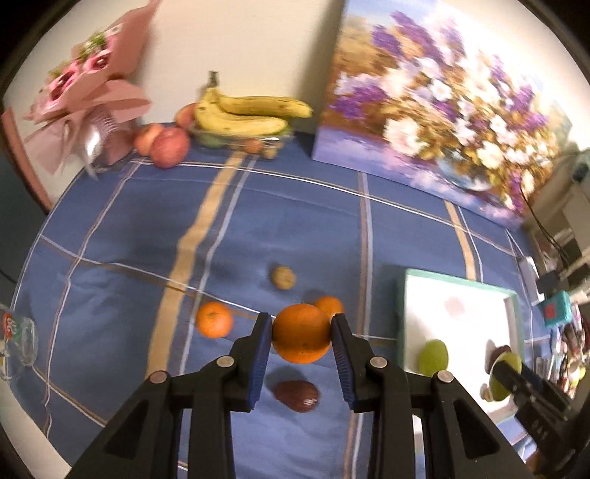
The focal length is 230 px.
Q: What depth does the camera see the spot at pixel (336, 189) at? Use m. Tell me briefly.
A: 0.355 m.
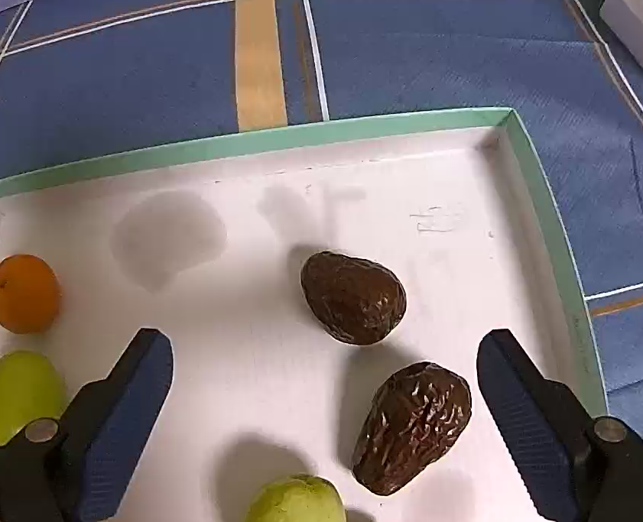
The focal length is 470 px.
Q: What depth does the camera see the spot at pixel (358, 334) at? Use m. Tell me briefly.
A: 0.181 m.
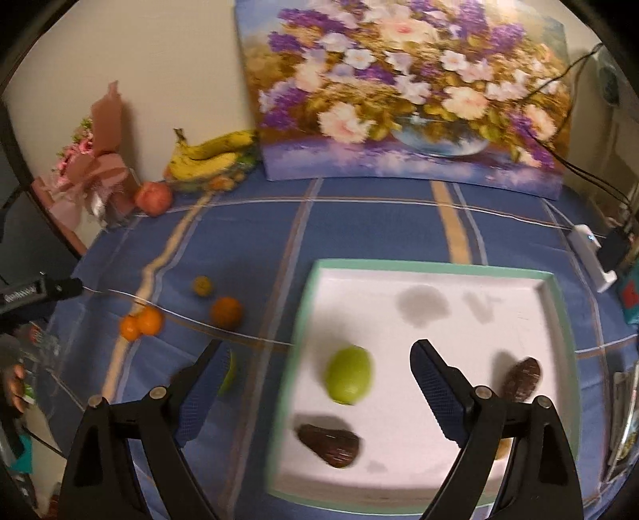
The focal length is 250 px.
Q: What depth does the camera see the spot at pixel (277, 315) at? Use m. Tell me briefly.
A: 0.262 m.
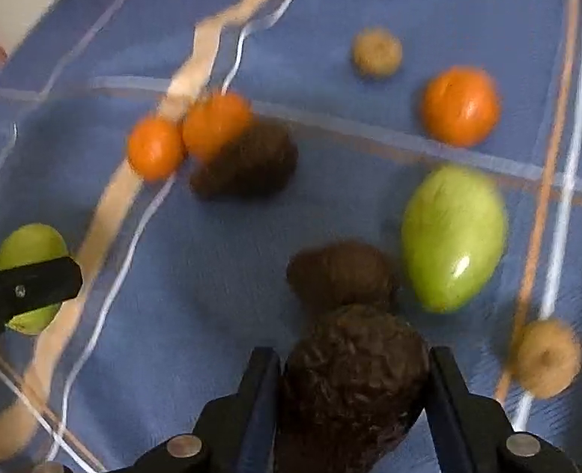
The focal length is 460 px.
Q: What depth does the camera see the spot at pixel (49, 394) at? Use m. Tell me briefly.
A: 0.216 m.
